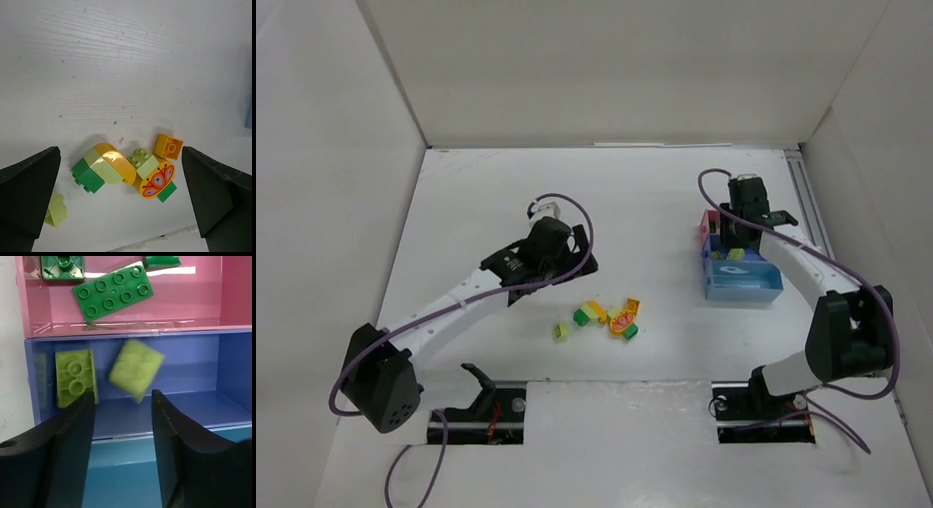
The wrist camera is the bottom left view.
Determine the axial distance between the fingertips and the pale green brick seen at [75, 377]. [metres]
0.047 metres
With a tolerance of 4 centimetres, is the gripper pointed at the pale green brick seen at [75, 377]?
no
